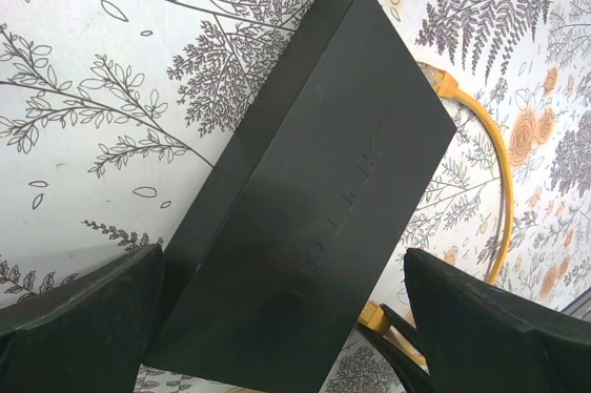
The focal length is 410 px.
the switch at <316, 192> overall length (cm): 15.5
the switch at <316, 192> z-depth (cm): 16.2
